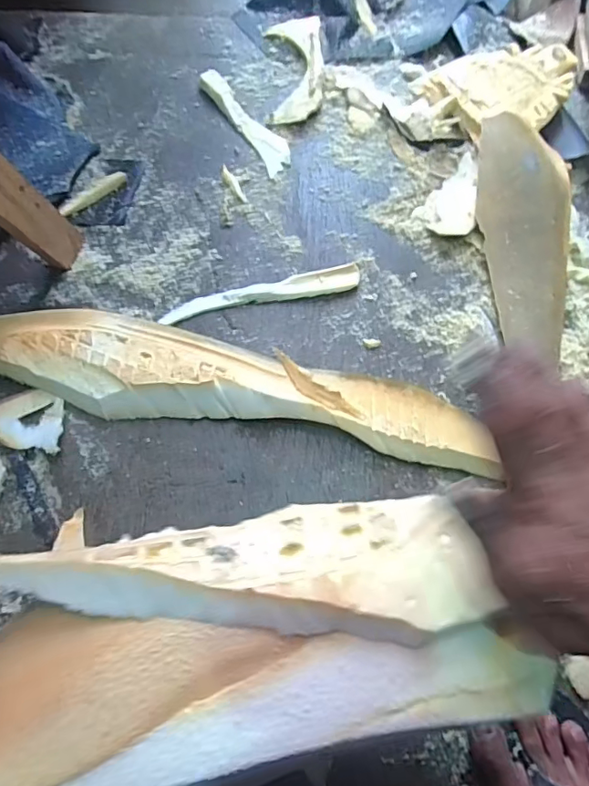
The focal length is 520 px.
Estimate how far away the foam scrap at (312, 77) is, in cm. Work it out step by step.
Edges: (292, 19), (298, 123)
Actual size ~ 16.4 cm
Apparent size = sqrt((298 - 292)**2 + (123 - 19)**2) = 104 px
Distance = focal length * actual size / apparent size = 520 * 16.4 / 104 = 82.0 cm
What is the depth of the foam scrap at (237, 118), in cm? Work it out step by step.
Edges: (208, 70), (284, 168)
Actual size ~ 19.0 cm
Apparent size = sqrt((284 - 208)**2 + (168 - 70)**2) = 124 px
Distance = focal length * actual size / apparent size = 520 * 19.0 / 124 = 79.7 cm
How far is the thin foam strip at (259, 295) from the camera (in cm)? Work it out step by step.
Edges: (159, 320), (360, 275)
Actual size ~ 27.0 cm
Apparent size = sqrt((360 - 159)**2 + (320 - 275)**2) = 206 px
Distance = focal length * actual size / apparent size = 520 * 27.0 / 206 = 68.2 cm
